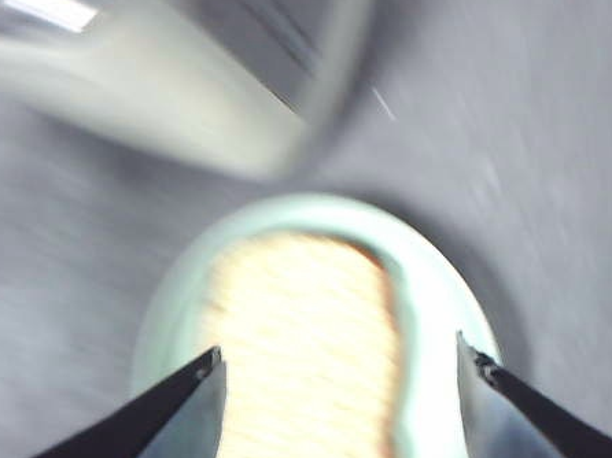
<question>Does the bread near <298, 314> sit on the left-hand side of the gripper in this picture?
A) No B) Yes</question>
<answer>B</answer>
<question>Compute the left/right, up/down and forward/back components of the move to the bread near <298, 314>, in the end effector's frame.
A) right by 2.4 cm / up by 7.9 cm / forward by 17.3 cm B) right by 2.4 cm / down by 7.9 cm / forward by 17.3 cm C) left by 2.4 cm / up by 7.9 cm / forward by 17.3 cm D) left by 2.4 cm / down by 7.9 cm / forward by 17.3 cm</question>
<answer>D</answer>
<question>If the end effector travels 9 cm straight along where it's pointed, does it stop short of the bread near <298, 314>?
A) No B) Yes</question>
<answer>B</answer>
